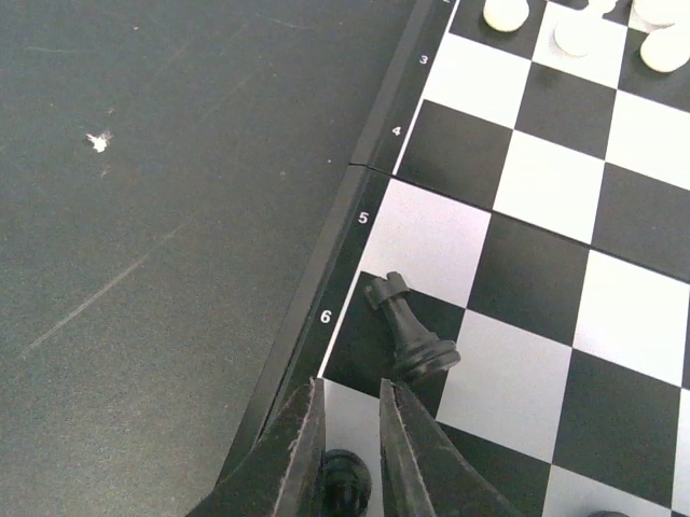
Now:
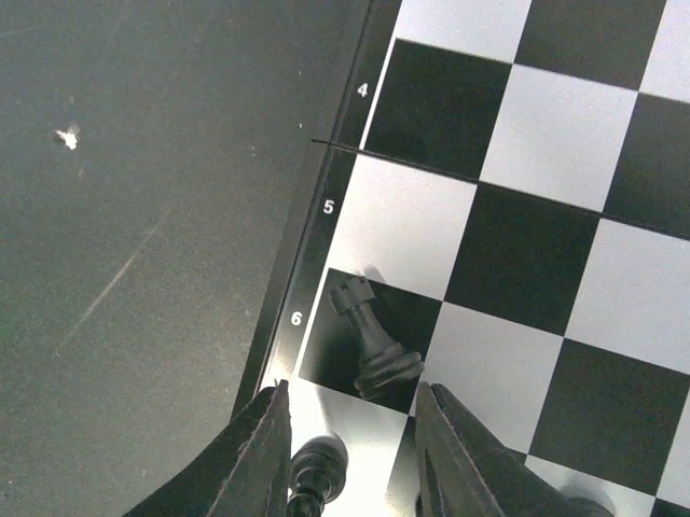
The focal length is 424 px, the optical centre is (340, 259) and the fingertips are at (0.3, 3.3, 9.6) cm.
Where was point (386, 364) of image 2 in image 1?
[424, 348]
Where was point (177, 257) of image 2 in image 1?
[190, 262]
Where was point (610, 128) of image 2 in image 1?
[588, 183]
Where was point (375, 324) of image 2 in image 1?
[411, 315]
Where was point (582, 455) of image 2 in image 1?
[601, 465]
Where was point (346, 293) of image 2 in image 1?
[385, 285]
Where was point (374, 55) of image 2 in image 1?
[407, 107]
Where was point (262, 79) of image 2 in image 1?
[298, 121]
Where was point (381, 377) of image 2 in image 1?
[418, 361]
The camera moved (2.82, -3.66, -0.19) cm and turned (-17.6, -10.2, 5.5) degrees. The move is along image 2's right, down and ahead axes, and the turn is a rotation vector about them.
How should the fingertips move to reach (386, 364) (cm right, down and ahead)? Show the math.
In image 1: (424, 348)
Lens distortion: small
With the camera's turn undone = (424, 348) rotated by (17.6, 10.2, -5.5) degrees = (507, 205)
Parallax in y = 205 - 364 = -159 px
Pixels from centre = 205 - 259 = -54 px
Depth = (focal length * move down - pixels from centre * move ahead) / parallax = (424 * (-3.66) - (-54) * (-0.19)) / (-159) = (-1551.84 - 10.26) / (-159) = -1562.1 / (-159) = 9.8 cm
Right of the camera = (x - centre x) * depth / focal length = (386 - 340) * 9.8 / 424 = 1.1 cm
Down from the camera = (y - centre y) * depth / focal length = (364 - 259) * 9.8 / 424 = 2.4 cm
Offset = (right, down, depth) - fingertips = (1.1, 2.4, 9.8) - (0.3, 3.3, 9.6) = (0.8, -0.9, 0.2) cm
Between the fingers? maybe
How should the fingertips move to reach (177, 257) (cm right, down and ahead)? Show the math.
In image 1: (190, 262)
Lens distortion: small
With the camera's turn undone = (190, 262) rotated by (17.6, 10.2, -5.5) degrees = (262, 142)
Parallax in y = 142 - 257 = -115 px
Pixels from centre = 142 - 259 = -117 px
Depth = (focal length * move down - pixels from centre * move ahead) / parallax = (424 * (-3.66) - (-117) * (-0.19)) / (-115) = (-1551.84 - 22.23) / (-115) = -1574.07 / (-115) = 13.7 cm
Right of the camera = (x - centre x) * depth / focal length = (177 - 340) * 13.7 / 424 = -5.3 cm
Down from the camera = (y - centre y) * depth / focal length = (257 - 259) * 13.7 / 424 = -0.1 cm
Offset = (right, down, depth) - fingertips = (-5.3, -0.1, 13.7) - (0.3, 3.3, 9.6) = (-5.6, -3.4, 4.1) cm
Between the fingers? no
